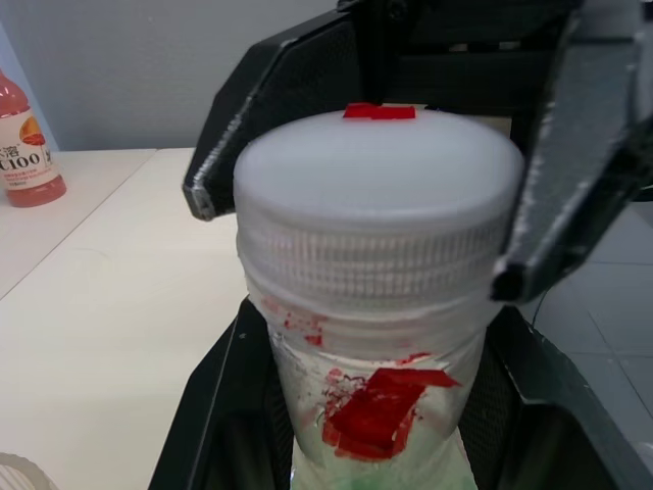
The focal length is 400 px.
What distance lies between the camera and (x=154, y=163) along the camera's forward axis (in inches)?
22.55

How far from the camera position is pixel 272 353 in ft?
0.209

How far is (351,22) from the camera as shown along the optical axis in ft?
0.282

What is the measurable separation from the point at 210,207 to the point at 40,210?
518 millimetres

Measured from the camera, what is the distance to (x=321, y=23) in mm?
77

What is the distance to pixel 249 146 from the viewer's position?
5.8 centimetres

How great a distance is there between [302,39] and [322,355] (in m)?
0.053

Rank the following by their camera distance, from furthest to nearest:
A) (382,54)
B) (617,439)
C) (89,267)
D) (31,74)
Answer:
(31,74) > (89,267) > (382,54) > (617,439)

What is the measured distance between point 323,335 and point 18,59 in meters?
0.835

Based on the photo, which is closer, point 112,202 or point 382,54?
point 382,54

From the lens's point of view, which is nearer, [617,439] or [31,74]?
[617,439]

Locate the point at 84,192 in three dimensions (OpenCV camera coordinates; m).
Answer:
(-0.300, -0.066, 0.509)

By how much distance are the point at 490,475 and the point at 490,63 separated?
0.266 ft

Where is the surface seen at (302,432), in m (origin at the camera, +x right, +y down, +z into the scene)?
(-0.003, 0.031, 0.067)

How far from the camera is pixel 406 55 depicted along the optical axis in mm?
95

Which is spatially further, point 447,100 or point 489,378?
point 447,100

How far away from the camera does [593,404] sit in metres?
0.055

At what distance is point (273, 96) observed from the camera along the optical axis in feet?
0.212

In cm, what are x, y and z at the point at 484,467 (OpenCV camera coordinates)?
(2.6, 3.6, 6.4)

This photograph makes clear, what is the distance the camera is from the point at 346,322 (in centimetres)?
5.1

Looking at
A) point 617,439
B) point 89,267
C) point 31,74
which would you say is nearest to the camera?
point 617,439

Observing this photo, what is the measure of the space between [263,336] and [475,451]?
4.1 centimetres

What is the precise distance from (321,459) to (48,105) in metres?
0.813
